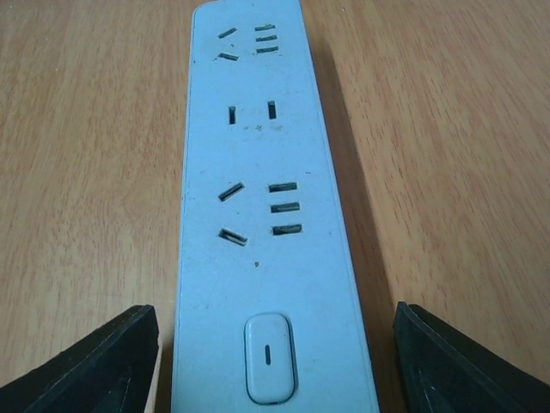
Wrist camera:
the point at (381, 303) or the point at (105, 47) in front	The point at (381, 303).
the point at (51, 223) or the point at (410, 300) in front	The point at (410, 300).
the point at (534, 211) or the point at (162, 154) in front	The point at (534, 211).
